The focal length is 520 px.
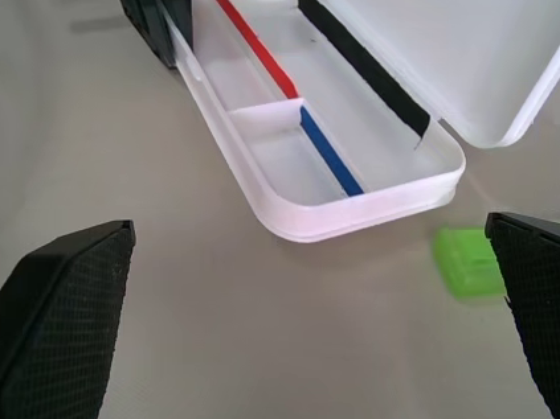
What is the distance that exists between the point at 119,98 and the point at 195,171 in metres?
0.065

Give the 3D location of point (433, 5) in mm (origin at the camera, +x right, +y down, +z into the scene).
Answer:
(69, -92, 230)

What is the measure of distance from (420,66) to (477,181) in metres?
0.061

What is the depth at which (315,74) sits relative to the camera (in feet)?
0.932

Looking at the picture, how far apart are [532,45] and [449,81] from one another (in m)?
0.046

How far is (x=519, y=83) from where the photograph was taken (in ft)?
0.653

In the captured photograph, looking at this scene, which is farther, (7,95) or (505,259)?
(7,95)

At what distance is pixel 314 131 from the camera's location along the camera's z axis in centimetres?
24.1

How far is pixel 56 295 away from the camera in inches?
2.60

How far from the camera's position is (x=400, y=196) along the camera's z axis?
0.202m

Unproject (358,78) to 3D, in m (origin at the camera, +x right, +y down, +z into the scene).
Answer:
(0.042, -0.071, 0.281)

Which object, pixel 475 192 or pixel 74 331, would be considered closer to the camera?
pixel 74 331

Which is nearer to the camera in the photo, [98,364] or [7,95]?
[98,364]

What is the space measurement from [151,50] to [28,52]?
0.239 ft

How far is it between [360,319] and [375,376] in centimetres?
2.1

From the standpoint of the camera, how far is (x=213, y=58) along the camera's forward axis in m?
0.291

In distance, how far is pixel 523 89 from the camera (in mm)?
197

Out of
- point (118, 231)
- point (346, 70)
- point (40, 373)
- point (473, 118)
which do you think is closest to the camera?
point (40, 373)

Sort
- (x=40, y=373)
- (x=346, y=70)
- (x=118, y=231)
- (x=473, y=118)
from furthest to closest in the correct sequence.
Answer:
(x=346, y=70), (x=473, y=118), (x=118, y=231), (x=40, y=373)

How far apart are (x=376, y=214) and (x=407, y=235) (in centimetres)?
2.2

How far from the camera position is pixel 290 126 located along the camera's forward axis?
0.824 feet

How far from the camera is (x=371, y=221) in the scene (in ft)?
0.675

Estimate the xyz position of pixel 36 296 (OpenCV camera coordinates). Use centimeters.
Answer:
(-3.1, 1.1, 6.5)
